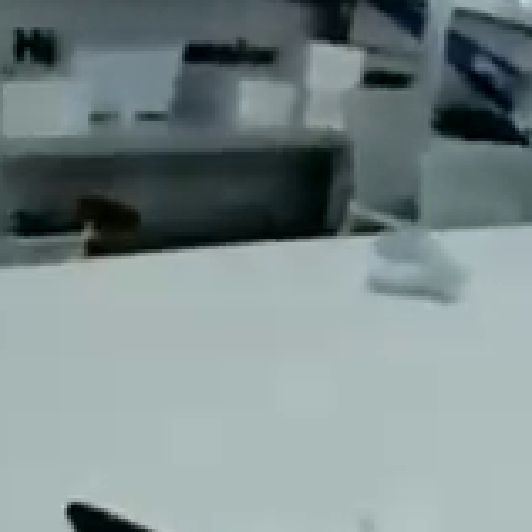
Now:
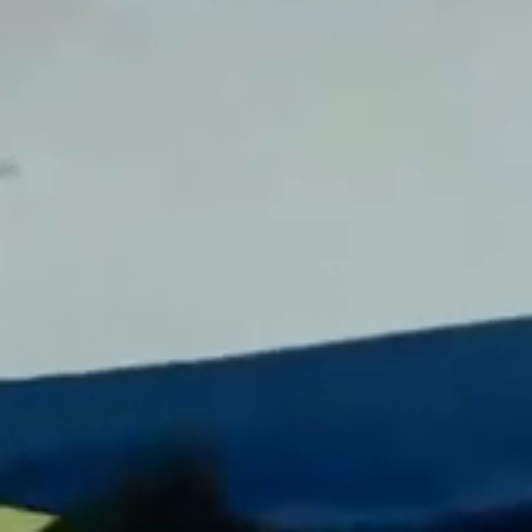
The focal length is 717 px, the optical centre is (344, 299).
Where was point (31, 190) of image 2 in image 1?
out of view
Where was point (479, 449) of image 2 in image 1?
out of view
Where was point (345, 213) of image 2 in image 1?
out of view
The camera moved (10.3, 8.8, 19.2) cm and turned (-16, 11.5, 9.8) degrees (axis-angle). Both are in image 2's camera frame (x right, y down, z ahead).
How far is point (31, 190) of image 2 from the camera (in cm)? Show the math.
Match in image 1: out of view, so can't triangulate
Estimated depth: about 33.6 cm
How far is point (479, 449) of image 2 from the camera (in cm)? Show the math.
Match in image 1: out of view, so can't triangulate
Estimated depth: about 22.3 cm
